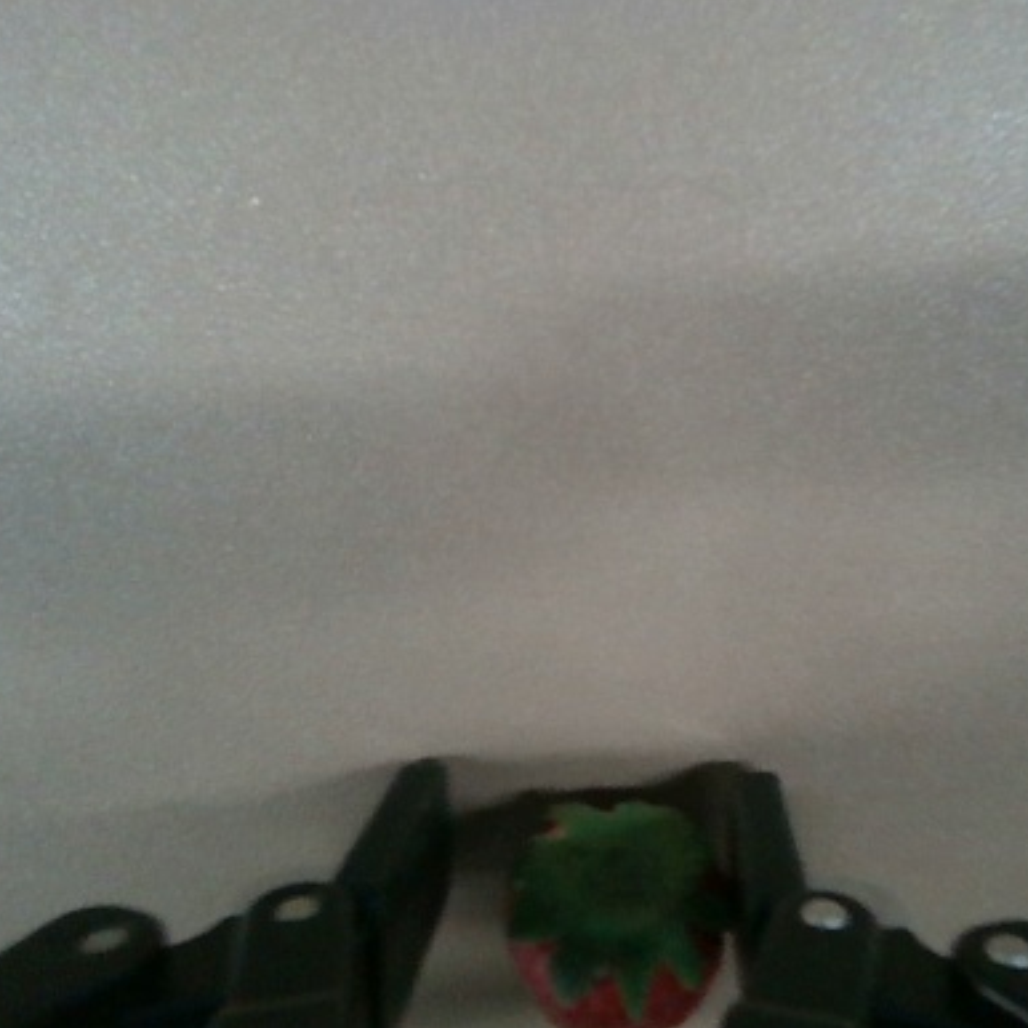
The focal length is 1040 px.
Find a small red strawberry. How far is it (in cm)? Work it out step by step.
Position in the image: (619, 957)
Opposite edges: (507, 928), (725, 912)
Apparent size = sqrt((725 - 507)^2 + (928 - 912)^2) = 219 px
Real size: about 2.9 cm
Distance = focal length * real size / apparent size = 1040 * 2.9 / 219 = 13.8 cm
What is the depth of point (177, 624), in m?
0.147
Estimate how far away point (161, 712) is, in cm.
14.9
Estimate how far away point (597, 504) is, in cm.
14.8
